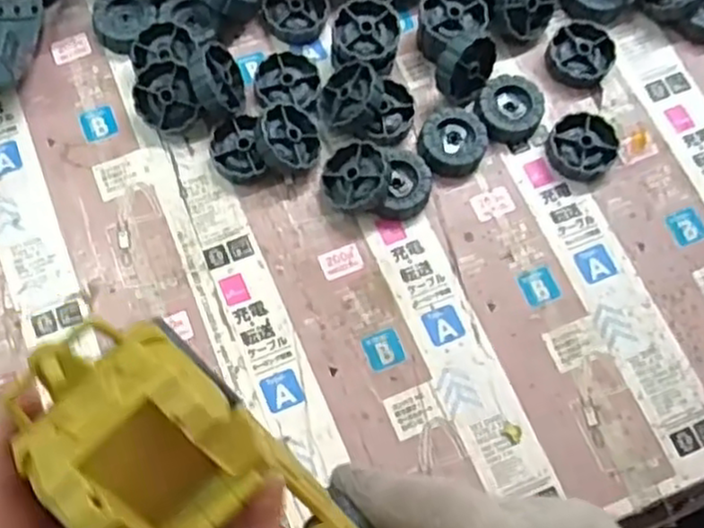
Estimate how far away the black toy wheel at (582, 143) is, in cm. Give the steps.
Edge pixels: (544, 148), (620, 148)
Real size ~ 4.3 cm
Apparent size = 620 - 544 = 76 px
Focal length ~ 710 px
Distance from the camera = focal length * real size / apparent size = 710 * 4.3 / 76 = 40.2 cm
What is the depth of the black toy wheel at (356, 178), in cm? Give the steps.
Edge pixels: (354, 141), (354, 214)
Real size ~ 4.0 cm
Apparent size = 214 - 141 = 73 px
Distance from the camera = focal length * real size / apparent size = 710 * 4.0 / 73 = 38.9 cm
